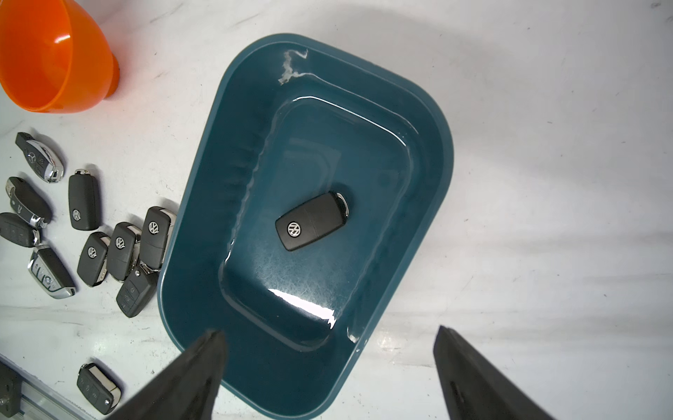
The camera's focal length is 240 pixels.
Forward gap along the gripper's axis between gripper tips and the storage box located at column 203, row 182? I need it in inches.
The remaining forward travel before the fingers are even with the storage box located at column 203, row 182 is 4.6 inches.
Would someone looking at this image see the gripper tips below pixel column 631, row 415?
No.
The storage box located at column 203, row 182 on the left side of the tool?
Yes.
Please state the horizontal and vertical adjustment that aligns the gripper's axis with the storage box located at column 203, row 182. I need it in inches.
To line the gripper up with the storage box located at column 203, row 182 in its own frame, it should move 4.0 inches left and 0.8 inches up.
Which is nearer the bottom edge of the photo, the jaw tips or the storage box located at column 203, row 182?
The jaw tips are nearer the bottom of the photo than the storage box located at column 203, row 182.
